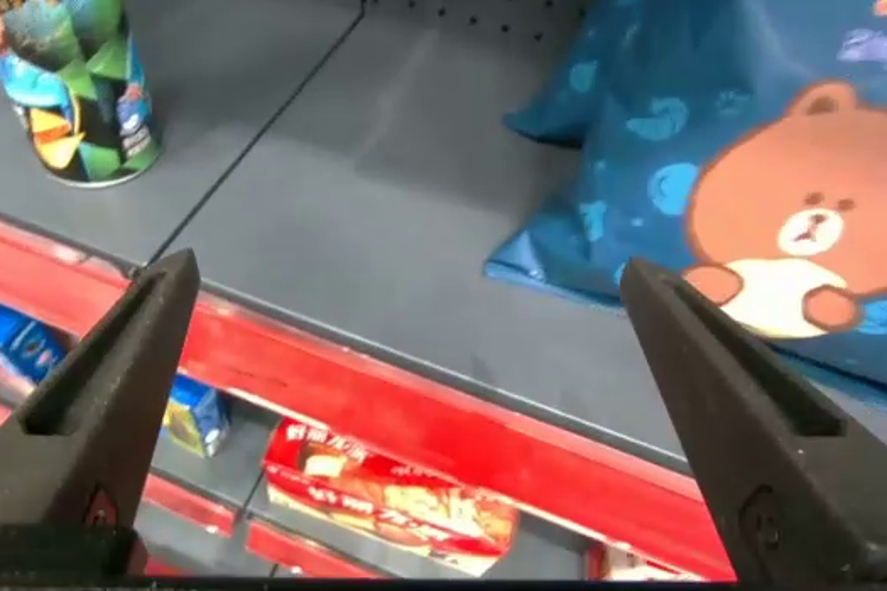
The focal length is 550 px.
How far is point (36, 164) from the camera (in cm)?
30.5
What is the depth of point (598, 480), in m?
0.230
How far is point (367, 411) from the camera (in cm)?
24.5
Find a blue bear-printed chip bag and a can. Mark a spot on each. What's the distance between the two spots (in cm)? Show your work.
Blue bear-printed chip bag: pixel (745, 184), depth ~ 20.3 cm
Can: pixel (56, 26), depth ~ 22.9 cm
Difference in the image plane ~ 27.9 cm
Depth difference = 22.9 - 20.3 = 2.6 cm
Total distance = sqrt(difference in the image plane**2 + depth difference**2) = sqrt(27.9**2 + 2.6**2) = 28.0 cm
